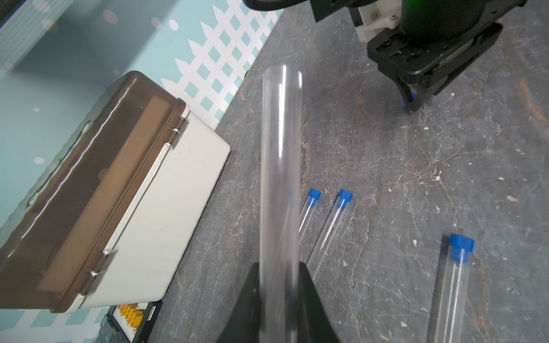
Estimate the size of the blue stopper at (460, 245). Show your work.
Actual size ≈ 2.2 cm
Edges: (457, 261), (463, 236)
Size in the image = sqrt((463 - 457)^2 + (261 - 236)^2) = 26 px
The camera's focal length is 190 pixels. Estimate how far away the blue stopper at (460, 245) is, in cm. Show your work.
Distance from the camera = focal length * actual size / size in the image = 190 * 2.2 / 26 = 16.1 cm
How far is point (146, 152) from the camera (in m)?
0.31
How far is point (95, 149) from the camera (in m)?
0.26
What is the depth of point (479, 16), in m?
0.14
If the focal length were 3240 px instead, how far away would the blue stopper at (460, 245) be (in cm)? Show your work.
Distance from the camera = focal length * actual size / size in the image = 3240 * 2.2 / 26 = 274.2 cm
